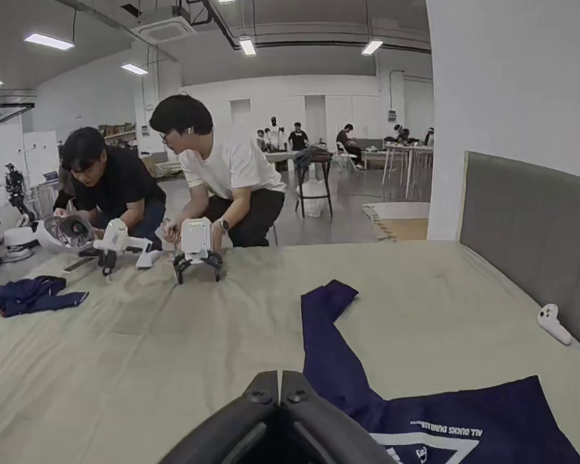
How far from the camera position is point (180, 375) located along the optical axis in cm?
49.8

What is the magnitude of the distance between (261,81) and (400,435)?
8.730 meters

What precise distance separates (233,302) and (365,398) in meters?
0.444

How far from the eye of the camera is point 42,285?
775mm

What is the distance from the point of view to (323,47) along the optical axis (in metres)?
7.467

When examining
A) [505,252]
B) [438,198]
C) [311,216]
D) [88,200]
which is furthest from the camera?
[311,216]

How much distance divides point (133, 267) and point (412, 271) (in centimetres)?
100.7

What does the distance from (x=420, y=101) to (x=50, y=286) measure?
31.462 ft

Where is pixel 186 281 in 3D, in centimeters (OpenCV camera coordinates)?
(-33.2, 15.5, 88.4)

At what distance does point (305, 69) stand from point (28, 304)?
8739 mm

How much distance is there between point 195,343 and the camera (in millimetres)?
592

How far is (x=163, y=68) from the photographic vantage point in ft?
24.238

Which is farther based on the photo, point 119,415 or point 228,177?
point 228,177

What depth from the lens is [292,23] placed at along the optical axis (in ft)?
24.204

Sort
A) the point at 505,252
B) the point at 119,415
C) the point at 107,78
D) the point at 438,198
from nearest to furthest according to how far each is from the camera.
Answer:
1. the point at 119,415
2. the point at 505,252
3. the point at 438,198
4. the point at 107,78

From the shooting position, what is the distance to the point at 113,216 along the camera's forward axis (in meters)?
1.360

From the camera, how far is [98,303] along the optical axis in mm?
751

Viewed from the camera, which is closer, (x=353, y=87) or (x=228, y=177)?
(x=228, y=177)

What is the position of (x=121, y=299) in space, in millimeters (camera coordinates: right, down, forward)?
(-515, 201, 774)

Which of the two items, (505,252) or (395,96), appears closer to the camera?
(505,252)

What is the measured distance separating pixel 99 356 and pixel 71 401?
144 millimetres

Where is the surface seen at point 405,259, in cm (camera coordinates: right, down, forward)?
(41.0, 9.1, 97.5)

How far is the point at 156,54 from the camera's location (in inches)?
282.68
